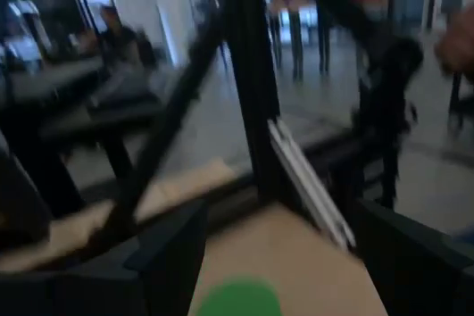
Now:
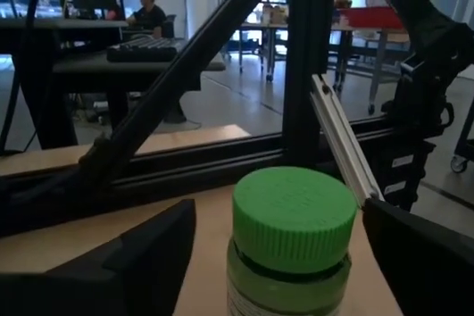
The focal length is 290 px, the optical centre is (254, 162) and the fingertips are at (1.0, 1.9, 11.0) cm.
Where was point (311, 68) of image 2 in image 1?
[265, 116]
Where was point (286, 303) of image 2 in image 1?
out of view
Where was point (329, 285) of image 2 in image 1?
out of view
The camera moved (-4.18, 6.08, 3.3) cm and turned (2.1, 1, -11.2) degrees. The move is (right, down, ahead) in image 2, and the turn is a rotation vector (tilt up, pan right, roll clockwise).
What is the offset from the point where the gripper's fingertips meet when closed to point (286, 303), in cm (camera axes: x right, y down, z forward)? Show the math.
Same point in image 1: out of view, so can't triangulate
Depth by eye ≈ 9.0 cm
Right of the camera = (x - centre x) × depth / focal length = (286 - 254) × 9.0 / 290 = 1.0 cm
Down from the camera = (y - centre y) × depth / focal length = (303 - 162) × 9.0 / 290 = 4.4 cm
From the fingertips = (right, down, depth) - fingertips = (1.0, 4.4, 9.0) - (1.0, 1.9, 11.0) = (0.0, 2.5, -2.0) cm
Between the fingers? maybe
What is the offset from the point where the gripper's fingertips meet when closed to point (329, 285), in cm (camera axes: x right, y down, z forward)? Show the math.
Same point in image 1: out of view, so can't triangulate
Depth by eye ≈ 9.0 cm
Right of the camera = (x - centre x) × depth / focal length = (329 - 254) × 9.0 / 290 = 2.3 cm
Down from the camera = (y - centre y) × depth / focal length = (285 - 162) × 9.0 / 290 = 3.8 cm
From the fingertips = (right, down, depth) - fingertips = (2.3, 3.8, 9.0) - (1.0, 1.9, 11.0) = (1.3, 1.9, -2.0) cm
Between the fingers? maybe
